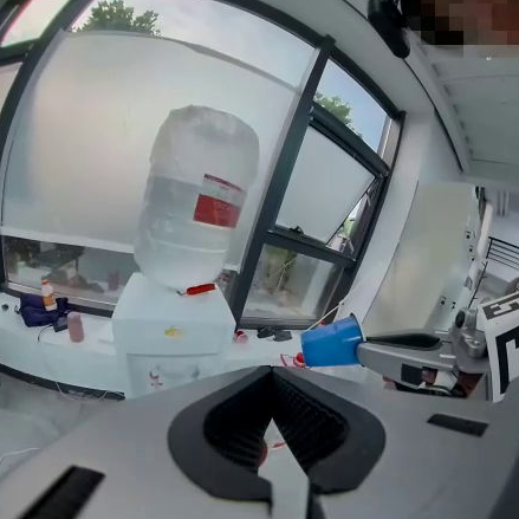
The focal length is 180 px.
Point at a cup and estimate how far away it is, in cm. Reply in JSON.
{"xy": [330, 344], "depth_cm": 20.3}
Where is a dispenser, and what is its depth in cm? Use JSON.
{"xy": [175, 331], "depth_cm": 37.1}
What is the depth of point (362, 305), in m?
1.355
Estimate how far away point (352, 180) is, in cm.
123.6
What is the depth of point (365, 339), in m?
0.186
